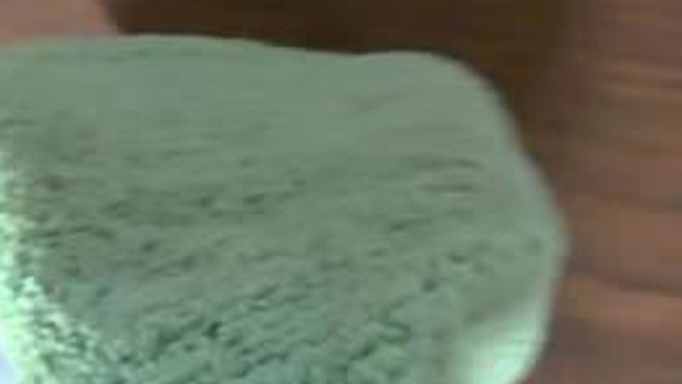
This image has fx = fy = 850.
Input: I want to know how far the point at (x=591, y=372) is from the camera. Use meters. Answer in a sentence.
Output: The point at (x=591, y=372) is at a depth of 0.284 m.
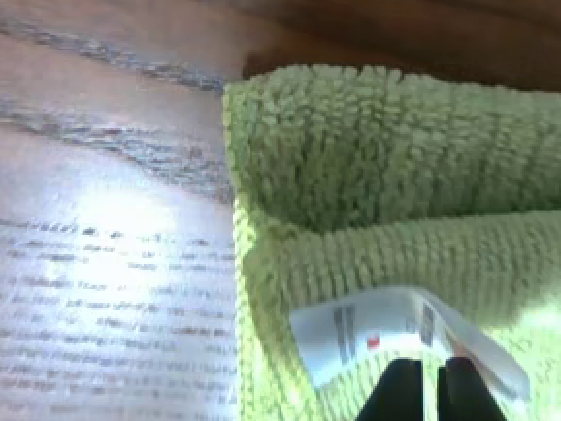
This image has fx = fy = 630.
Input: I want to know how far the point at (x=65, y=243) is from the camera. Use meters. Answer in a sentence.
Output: The point at (x=65, y=243) is at a depth of 0.125 m.
